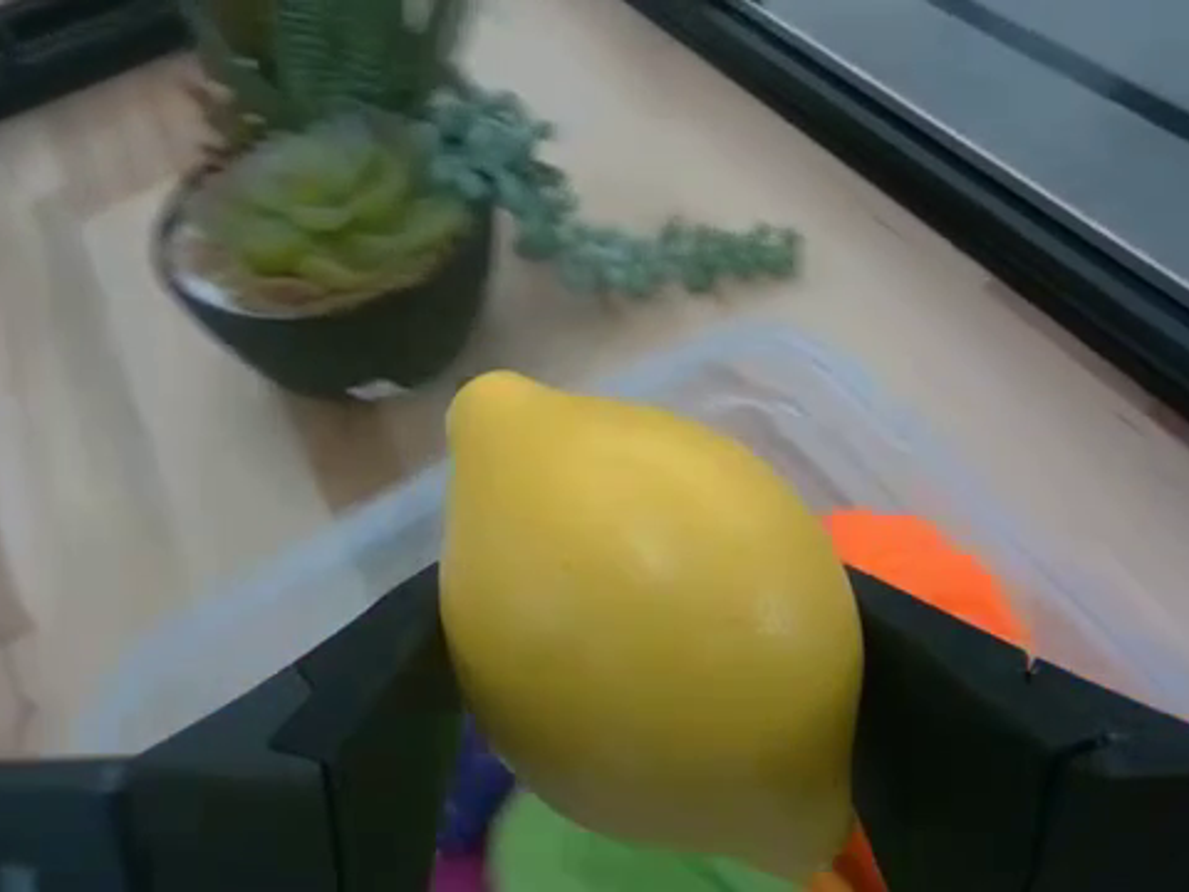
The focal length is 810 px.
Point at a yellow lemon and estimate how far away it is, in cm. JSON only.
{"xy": [645, 618], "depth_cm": 7.1}
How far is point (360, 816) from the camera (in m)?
0.07
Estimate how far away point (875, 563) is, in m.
0.14
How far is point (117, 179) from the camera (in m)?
0.35
